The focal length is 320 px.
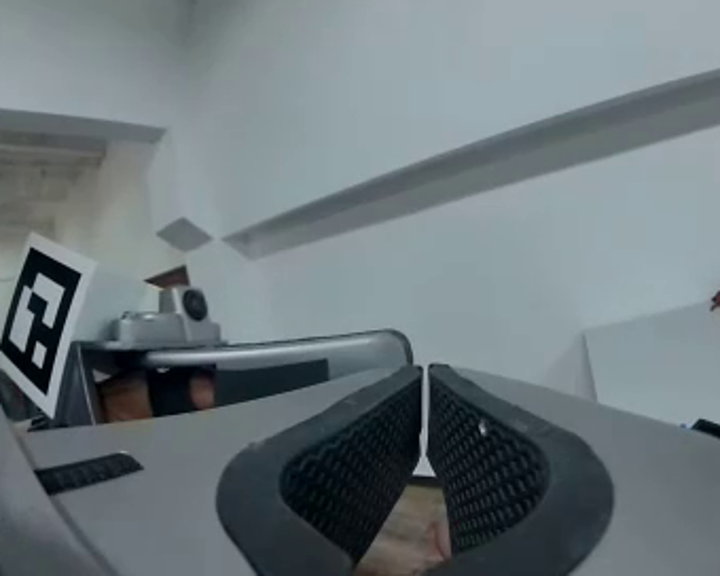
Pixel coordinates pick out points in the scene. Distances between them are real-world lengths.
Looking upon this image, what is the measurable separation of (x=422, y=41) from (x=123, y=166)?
8.243 feet

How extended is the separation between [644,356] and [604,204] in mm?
465

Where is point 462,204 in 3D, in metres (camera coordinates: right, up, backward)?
(0.344, 0.275, -1.011)

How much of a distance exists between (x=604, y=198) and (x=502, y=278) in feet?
1.383

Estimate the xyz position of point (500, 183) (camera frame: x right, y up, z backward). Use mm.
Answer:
(453, 329, -926)

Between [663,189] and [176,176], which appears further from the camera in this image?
[176,176]

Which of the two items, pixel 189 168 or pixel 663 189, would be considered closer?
pixel 663 189

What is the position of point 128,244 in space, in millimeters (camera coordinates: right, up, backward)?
(-1821, 255, -2300)

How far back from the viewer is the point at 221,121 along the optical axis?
1361 millimetres

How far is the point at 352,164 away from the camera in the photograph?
1.035m

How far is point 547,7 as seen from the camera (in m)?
0.578

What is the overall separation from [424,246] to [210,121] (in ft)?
3.985

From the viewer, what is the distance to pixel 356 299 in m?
1.338

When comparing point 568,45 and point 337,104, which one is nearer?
point 568,45

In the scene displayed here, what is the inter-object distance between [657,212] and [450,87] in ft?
2.486

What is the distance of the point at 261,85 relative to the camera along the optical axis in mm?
1186

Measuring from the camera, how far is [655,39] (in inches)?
17.86

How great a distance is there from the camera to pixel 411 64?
2.745 ft

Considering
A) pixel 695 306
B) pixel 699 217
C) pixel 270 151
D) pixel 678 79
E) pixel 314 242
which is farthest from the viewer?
pixel 314 242

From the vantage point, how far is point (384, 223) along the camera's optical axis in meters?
1.184

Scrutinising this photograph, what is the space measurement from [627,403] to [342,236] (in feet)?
3.577

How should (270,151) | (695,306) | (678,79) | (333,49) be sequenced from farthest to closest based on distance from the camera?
(270,151) > (333,49) > (695,306) > (678,79)

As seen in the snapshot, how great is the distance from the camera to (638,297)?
31.31 inches
